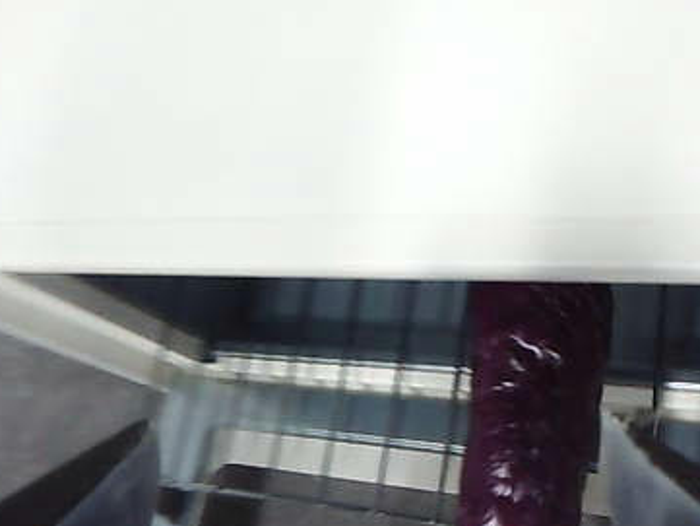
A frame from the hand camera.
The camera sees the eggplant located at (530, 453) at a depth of 25.0 centimetres.
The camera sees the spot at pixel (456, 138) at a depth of 19.1 centimetres.
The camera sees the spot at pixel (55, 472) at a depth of 10.9 centimetres.
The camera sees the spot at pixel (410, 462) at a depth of 38.6 centimetres.
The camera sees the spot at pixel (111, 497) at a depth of 11.0 centimetres.
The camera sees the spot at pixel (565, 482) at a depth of 25.2 centimetres.
